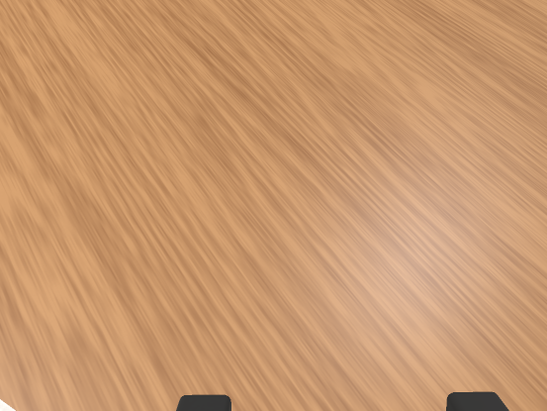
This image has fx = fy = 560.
[INFO] dist the surface at (313,239) to the surface at (444,87): 0.124 m
[INFO] excess range of the surface at (538,57) relative to the surface at (306,334): 0.127 m
[INFO] lens-to-surface at (444,87) distance: 0.277 m
[INFO] more distant: the surface at (379,91) or the surface at (99,154): the surface at (379,91)
